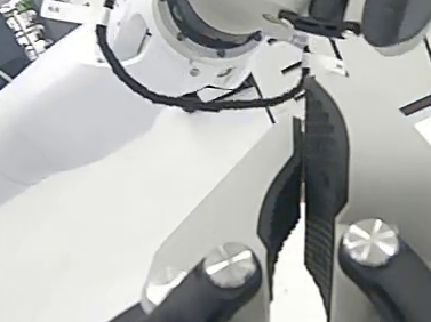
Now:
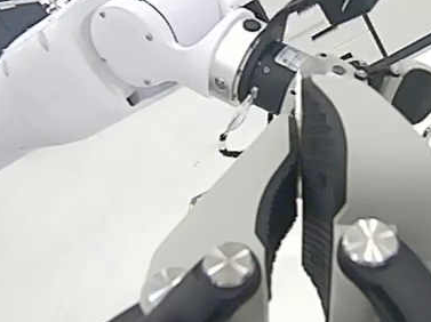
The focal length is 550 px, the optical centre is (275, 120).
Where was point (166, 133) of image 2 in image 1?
[137, 183]
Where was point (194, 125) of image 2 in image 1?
[167, 177]
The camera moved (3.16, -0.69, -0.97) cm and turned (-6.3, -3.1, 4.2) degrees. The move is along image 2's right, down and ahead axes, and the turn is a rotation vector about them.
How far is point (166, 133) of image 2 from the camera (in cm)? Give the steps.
Match in image 1: (137, 183)
Lens distortion: small
Without the rotation = (137, 183) rotated by (6.3, 3.1, -4.2) degrees = (172, 131)
Parallax in x = 172 − 166 = 6 px, too small to triangulate
Estimated depth ≈ 321.4 cm
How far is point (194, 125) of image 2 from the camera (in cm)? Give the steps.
Match in image 1: (167, 177)
Lens distortion: small
Without the rotation = (167, 177) rotated by (6.3, 3.1, -4.2) degrees = (200, 123)
Parallax in x = 200 − 194 = 6 px, too small to triangulate
Estimated depth ≈ 309.3 cm
